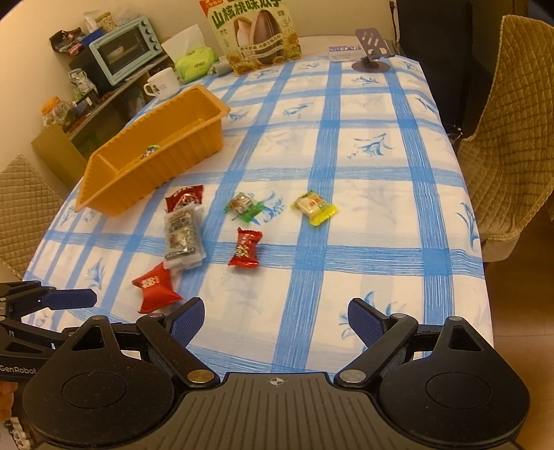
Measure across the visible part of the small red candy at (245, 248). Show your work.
Real size: about 3.7 cm
Endpoints: (242, 267), (249, 229)
Size in pixels = sqrt((249 - 242)^2 + (267 - 229)^2) = 39 px
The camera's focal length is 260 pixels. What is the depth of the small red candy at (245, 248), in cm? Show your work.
Distance = focal length * real size / size in pixels = 260 * 3.7 / 39 = 24.7 cm
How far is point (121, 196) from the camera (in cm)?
33.4
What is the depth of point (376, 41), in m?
0.389
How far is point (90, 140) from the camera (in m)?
1.127
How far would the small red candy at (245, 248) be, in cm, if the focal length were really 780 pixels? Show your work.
Distance = focal length * real size / size in pixels = 780 * 3.7 / 39 = 74.0 cm
